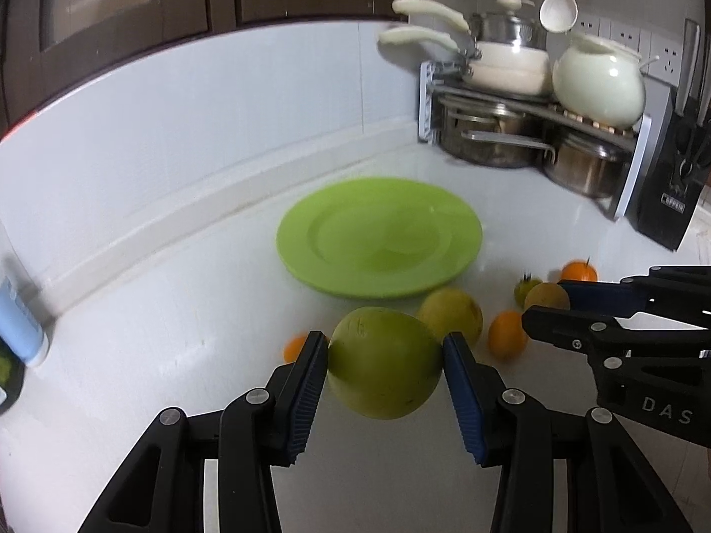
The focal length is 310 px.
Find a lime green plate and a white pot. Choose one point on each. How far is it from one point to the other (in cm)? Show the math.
Lime green plate: pixel (364, 237), depth ≈ 33.3 cm
White pot: pixel (598, 81), depth ≈ 28.6 cm
Difference across the image ≈ 37.6 cm
Depth difference = 33.3 - 28.6 = 4.7 cm
Total distance = √(difference across the image² + depth difference²) = √(37.6² + 4.7²) = 37.9 cm
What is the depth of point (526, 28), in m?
0.36
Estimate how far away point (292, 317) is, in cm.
25.5
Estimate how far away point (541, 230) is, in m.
0.35
